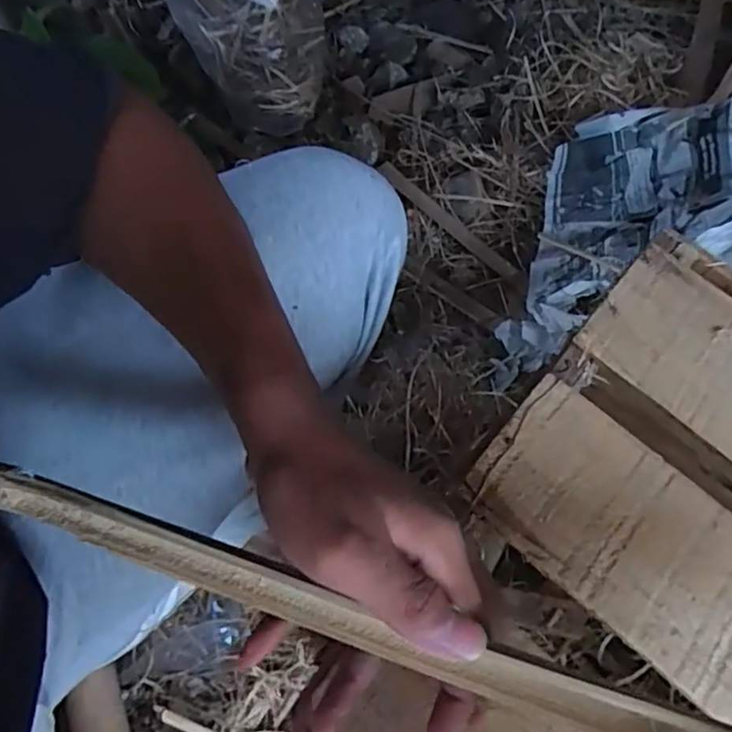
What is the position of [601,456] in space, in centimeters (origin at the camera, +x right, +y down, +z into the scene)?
(13.2, 4.9, 35.6)

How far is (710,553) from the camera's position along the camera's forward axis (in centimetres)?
33.7

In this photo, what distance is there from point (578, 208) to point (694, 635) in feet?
2.305

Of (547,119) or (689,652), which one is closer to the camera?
(689,652)

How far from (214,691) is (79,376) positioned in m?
0.453

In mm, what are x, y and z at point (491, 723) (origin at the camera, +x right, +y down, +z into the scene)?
(59, 165, 313)

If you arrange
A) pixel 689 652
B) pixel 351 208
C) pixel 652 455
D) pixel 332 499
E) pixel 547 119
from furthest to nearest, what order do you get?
pixel 547 119, pixel 351 208, pixel 652 455, pixel 689 652, pixel 332 499

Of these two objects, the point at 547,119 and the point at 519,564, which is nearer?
the point at 519,564

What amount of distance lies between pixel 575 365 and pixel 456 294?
52.0 cm

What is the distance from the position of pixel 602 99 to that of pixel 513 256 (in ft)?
1.003

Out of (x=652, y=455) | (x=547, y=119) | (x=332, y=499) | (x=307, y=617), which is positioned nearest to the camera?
(x=332, y=499)

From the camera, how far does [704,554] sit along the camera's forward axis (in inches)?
13.29

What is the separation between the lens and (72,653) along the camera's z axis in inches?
17.97

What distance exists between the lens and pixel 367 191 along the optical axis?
0.425m

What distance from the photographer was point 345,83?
107.5cm

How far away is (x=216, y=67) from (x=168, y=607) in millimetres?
764

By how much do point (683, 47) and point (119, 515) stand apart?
126.0 centimetres

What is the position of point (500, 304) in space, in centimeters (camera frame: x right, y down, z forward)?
(18.8, -8.8, 87.3)

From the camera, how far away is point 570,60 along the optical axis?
1026mm

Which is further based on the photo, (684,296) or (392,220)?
(392,220)

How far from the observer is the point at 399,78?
44.35 inches

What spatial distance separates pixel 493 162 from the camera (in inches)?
39.69

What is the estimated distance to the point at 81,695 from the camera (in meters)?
0.676
